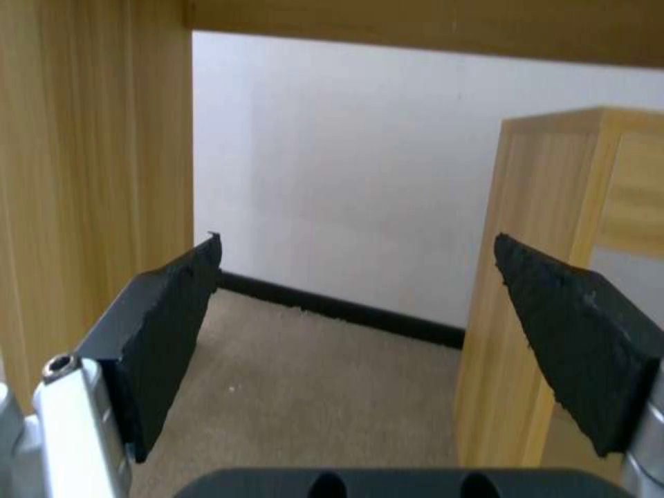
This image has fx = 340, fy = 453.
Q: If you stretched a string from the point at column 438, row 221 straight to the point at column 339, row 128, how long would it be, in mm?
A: Approximately 312 millimeters.
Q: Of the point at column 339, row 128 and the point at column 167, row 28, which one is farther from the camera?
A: The point at column 339, row 128.
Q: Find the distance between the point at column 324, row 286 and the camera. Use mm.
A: Approximately 969 millimeters.
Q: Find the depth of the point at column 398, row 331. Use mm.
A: Approximately 927 millimeters.
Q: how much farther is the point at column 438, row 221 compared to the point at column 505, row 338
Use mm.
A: Approximately 431 millimeters.
